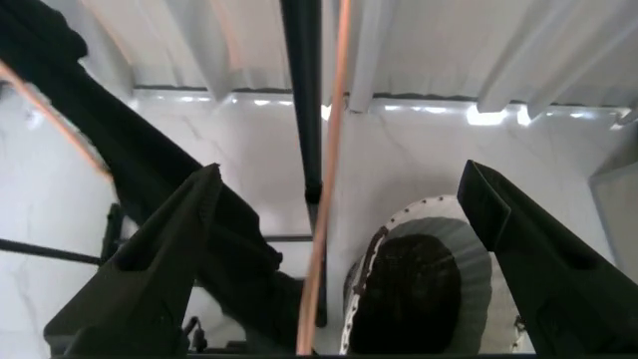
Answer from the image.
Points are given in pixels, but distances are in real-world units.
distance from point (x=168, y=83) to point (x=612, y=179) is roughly 164 cm
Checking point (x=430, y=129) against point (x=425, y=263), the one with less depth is point (x=425, y=263).
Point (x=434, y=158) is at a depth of 119 cm.
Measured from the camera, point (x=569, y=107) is 124 cm away.
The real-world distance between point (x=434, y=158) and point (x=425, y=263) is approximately 39 cm.
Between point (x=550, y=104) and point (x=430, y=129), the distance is 43 cm.
